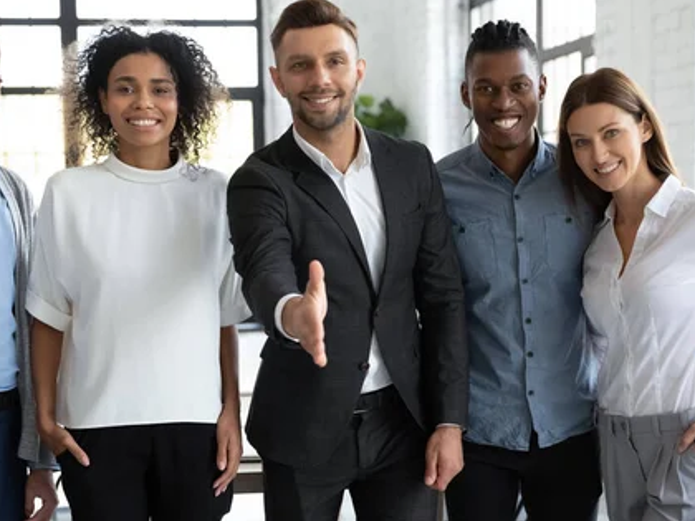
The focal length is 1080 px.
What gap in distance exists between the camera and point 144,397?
217 centimetres

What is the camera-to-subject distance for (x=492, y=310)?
2413mm

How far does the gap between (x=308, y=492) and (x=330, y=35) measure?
3.05 feet

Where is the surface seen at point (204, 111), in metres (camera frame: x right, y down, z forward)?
(-0.33, -0.34, 2.46)

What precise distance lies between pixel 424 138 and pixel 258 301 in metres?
6.25

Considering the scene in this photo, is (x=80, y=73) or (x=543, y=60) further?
(x=543, y=60)

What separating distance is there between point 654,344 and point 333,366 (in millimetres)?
683

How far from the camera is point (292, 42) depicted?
2.20 meters

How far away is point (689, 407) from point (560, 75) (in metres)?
4.53

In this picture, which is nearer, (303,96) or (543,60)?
(303,96)

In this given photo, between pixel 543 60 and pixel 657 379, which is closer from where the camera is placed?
pixel 657 379

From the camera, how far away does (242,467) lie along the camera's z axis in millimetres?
3208

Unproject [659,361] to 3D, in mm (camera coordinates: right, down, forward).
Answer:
(653, 212, 2276)

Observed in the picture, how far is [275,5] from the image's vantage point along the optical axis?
8819 millimetres

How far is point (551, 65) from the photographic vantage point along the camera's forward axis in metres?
6.65

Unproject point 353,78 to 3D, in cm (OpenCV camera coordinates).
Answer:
(1, -38, 223)

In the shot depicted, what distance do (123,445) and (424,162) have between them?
0.86 meters

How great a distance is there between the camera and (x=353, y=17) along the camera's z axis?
28.8ft

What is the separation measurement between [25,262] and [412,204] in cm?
89

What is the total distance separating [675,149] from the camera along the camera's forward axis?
4627mm

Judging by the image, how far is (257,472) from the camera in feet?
10.4
